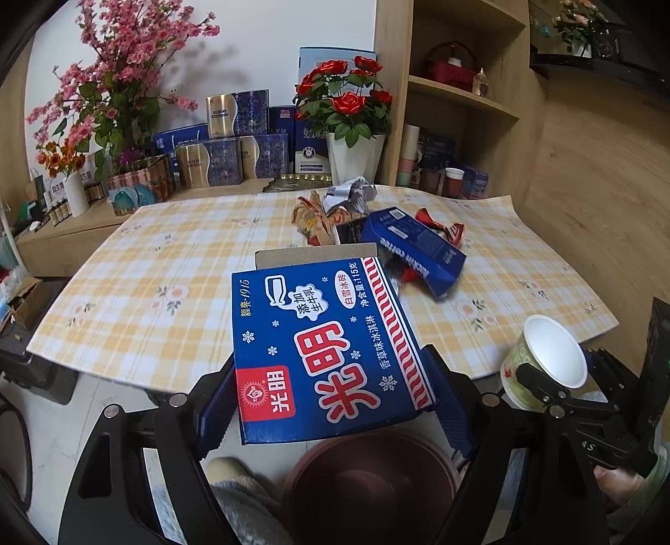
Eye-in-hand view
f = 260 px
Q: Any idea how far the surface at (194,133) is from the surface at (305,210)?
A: Close to 0.719m.
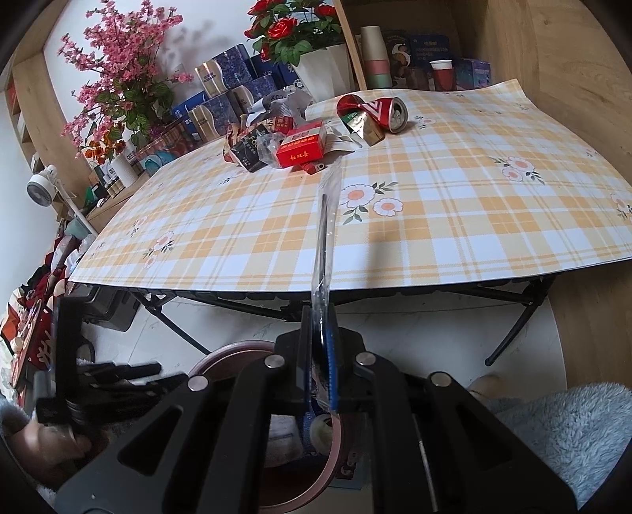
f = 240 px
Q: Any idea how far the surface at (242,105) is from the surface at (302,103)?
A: Close to 0.552m.
